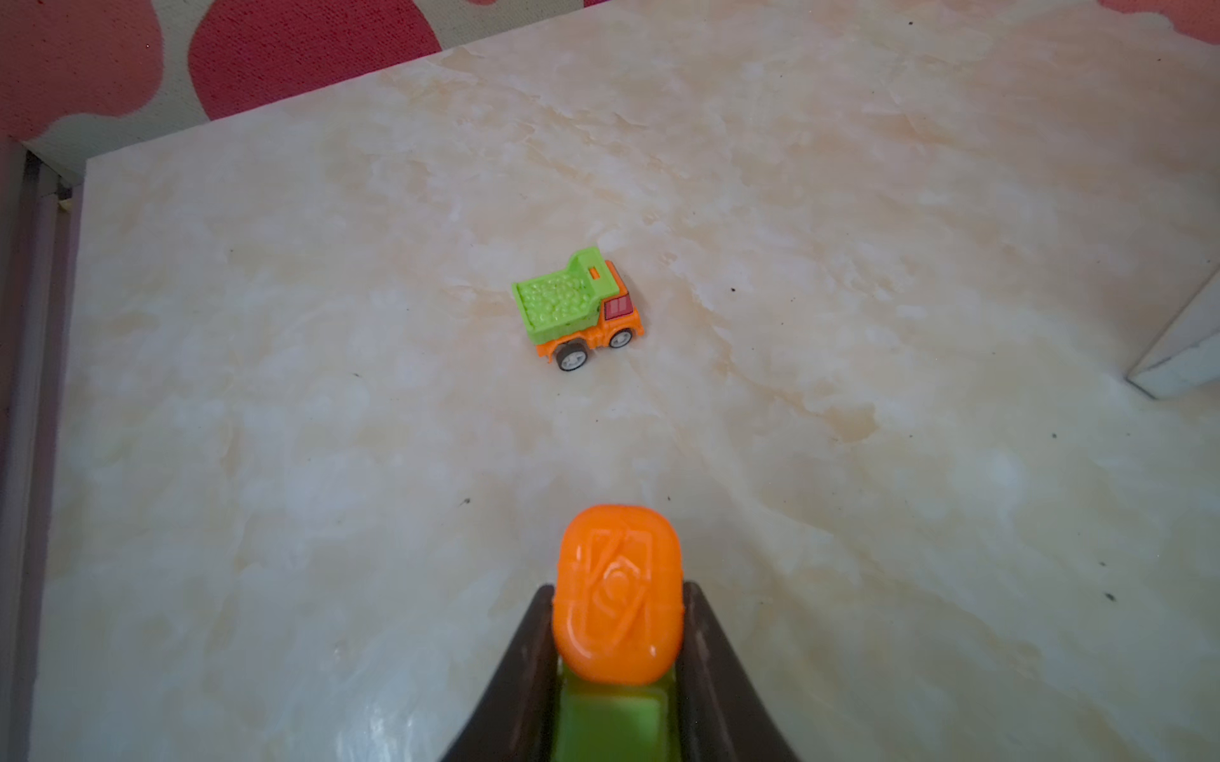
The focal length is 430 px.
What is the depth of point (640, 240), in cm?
22.1
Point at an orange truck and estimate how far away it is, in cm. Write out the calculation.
Location: (578, 310)
Edge pixels: (529, 334), (625, 286)
Apparent size = √((625 - 529)² + (334 - 286)²) = 107 px
Real size ≈ 4.0 cm
Depth = focal length × real size / apparent size = 430 × 4.0 / 107 = 16.1 cm
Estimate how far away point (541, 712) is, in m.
0.07
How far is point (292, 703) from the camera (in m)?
0.13
